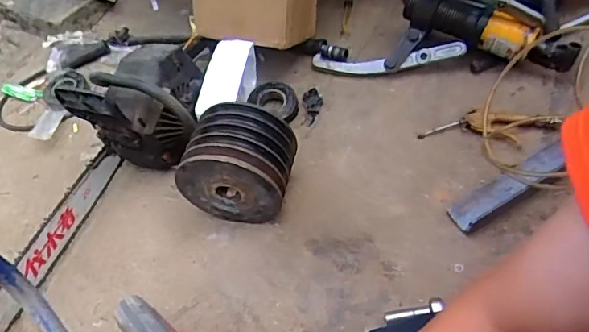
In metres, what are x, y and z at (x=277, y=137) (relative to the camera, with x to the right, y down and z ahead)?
(-0.031, -0.052, 0.877)

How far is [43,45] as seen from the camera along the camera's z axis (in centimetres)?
130.0

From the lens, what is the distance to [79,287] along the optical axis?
3.112 feet

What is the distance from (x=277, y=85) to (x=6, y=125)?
0.720 m

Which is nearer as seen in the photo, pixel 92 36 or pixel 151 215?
pixel 151 215

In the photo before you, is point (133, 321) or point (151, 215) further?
point (151, 215)

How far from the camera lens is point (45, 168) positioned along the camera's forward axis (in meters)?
1.150

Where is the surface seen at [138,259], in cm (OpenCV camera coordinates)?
(-31.3, 18.7, 97.4)

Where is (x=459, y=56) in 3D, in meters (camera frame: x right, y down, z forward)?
(0.313, -0.208, 0.919)

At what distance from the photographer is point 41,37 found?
131.3cm

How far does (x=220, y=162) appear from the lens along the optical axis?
2.707ft

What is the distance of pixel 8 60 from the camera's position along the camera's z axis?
136.3 centimetres

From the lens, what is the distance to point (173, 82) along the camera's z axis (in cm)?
100.2

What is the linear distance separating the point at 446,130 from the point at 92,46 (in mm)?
920

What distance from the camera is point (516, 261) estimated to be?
0.365 metres

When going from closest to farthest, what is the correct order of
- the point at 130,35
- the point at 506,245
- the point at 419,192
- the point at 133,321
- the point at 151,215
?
the point at 133,321, the point at 506,245, the point at 419,192, the point at 151,215, the point at 130,35

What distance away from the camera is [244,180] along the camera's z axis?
847mm

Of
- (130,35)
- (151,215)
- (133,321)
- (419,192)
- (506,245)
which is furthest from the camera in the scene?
(130,35)

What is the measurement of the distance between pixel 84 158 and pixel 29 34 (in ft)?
1.557

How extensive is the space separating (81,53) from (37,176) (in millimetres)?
345

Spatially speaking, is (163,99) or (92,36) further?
(92,36)

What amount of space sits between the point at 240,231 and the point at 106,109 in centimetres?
34.0

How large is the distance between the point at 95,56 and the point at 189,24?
0.262m
